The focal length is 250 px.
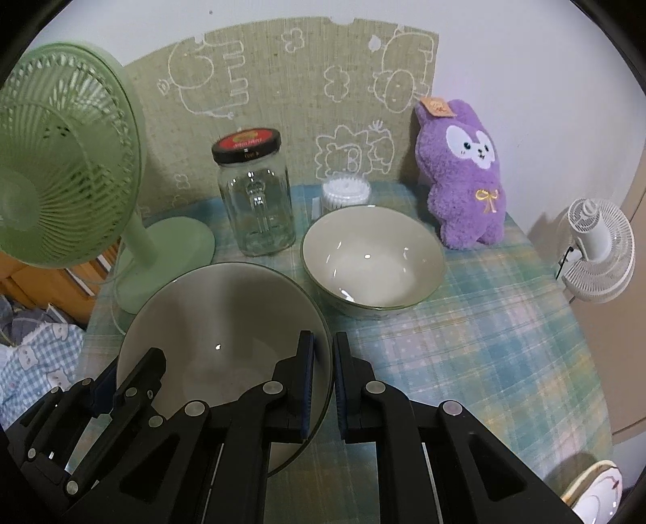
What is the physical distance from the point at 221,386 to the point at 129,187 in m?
0.17

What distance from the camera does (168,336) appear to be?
13.9 centimetres

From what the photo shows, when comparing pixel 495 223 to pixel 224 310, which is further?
pixel 495 223

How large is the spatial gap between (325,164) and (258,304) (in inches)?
11.25

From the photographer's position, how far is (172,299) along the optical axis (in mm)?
141

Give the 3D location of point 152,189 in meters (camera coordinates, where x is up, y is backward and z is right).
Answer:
(0.148, -0.333, -0.286)

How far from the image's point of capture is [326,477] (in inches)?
5.90

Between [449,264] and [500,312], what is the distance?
0.09m

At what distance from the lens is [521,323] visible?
22.5 centimetres

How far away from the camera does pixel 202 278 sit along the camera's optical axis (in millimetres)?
148

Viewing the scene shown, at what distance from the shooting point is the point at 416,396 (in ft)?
0.63

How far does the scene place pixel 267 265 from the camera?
29.4 centimetres

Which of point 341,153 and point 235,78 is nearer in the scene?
point 235,78

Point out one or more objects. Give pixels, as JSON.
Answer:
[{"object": "small white fan", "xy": [597, 250]}, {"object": "glass jar", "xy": [256, 201]}]

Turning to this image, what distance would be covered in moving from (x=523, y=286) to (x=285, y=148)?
396mm

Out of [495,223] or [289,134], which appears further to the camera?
[289,134]

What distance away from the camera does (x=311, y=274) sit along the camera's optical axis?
0.19 m

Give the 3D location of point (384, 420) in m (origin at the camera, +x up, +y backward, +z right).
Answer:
(-0.042, -0.062, 0.018)
